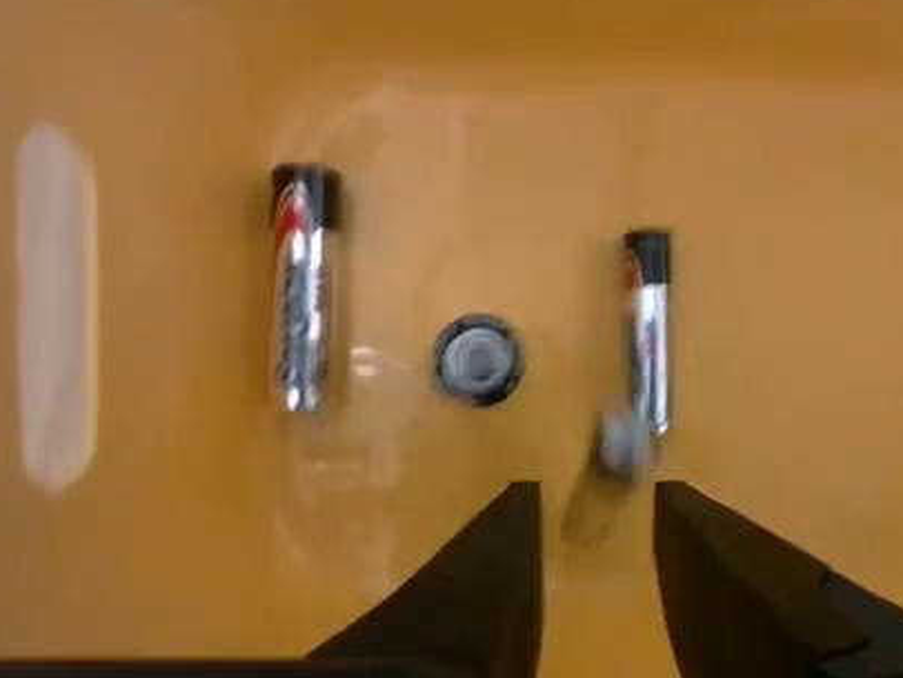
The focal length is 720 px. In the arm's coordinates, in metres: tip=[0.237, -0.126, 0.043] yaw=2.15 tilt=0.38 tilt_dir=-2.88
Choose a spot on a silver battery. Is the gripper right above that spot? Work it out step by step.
Silver battery: at (641, 339)
Spot straight below the gripper: (550, 482)
Error right in the picture ≈ 0.019 m
Error up in the picture ≈ 0.031 m
Picture right, in the arm's axes = (cos(yaw), sin(yaw)) = (cos(2.15), sin(2.15)) = (-0.547, 0.837)
Picture up, in the arm's axes = (-sin(yaw), cos(yaw)) = (-0.837, -0.547)
Move = error right × picture right + error up × picture up = 0.019 × (-0.547, 0.837) + 0.031 × (-0.837, -0.547) = (-0.036, -0.001) m
Goal = tip + move = (0.237, -0.126) + (-0.036, -0.001) = (0.201, -0.127) m
Length of the move = √((-0.036)² + (-0.001)²) = 0.036 m
Lined up (within 0.02 m)? 0.036 ≥ 0.02, so no
